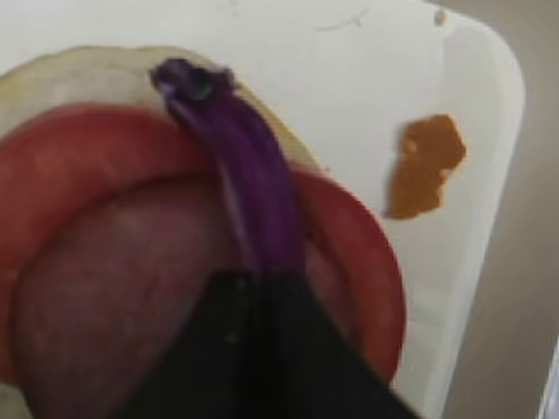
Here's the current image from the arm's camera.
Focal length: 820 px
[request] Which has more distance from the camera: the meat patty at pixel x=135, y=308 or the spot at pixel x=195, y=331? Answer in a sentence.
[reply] From the camera's viewpoint, the farther of the spot at pixel x=195, y=331 and the meat patty at pixel x=135, y=308 is the meat patty at pixel x=135, y=308.
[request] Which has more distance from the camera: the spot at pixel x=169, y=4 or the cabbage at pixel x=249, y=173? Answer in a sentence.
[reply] From the camera's viewpoint, the farther of the cabbage at pixel x=249, y=173 and the spot at pixel x=169, y=4 is the spot at pixel x=169, y=4.
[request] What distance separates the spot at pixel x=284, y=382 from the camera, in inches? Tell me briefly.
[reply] The spot at pixel x=284, y=382 sits 3.5 in from the camera.
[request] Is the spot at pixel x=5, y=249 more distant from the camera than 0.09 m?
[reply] Yes.
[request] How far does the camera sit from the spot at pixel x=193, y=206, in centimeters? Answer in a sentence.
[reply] The spot at pixel x=193, y=206 appears at a camera distance of 14.2 cm.
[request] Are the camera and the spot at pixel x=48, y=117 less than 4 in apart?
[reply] No.
